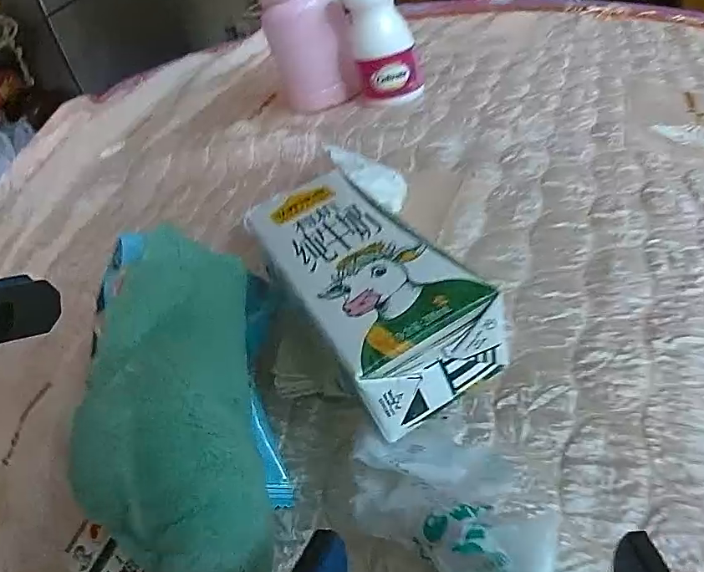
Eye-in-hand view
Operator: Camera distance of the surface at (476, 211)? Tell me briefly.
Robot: 26.4 cm, roughly.
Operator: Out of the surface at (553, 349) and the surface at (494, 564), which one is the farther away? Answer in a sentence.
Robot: That's the surface at (553, 349).
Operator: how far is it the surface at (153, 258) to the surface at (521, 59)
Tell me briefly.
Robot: approx 38.4 cm
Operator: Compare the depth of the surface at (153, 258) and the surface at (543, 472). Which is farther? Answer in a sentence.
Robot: The surface at (153, 258), it's more distant.
